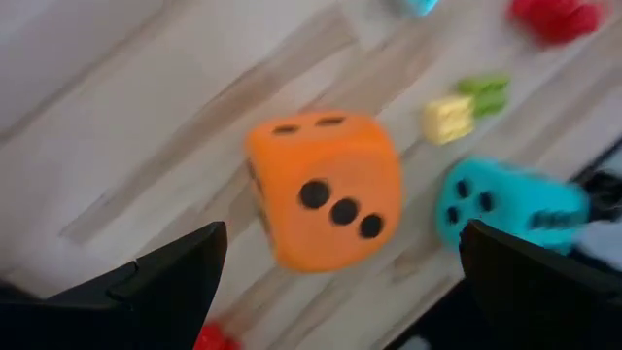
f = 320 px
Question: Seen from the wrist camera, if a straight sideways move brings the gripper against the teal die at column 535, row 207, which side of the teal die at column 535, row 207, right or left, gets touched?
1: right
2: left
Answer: 2

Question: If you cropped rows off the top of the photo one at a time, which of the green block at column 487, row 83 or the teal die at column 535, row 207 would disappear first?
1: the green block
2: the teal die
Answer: 1

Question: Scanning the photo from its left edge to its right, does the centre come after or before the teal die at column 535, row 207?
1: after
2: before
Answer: 2

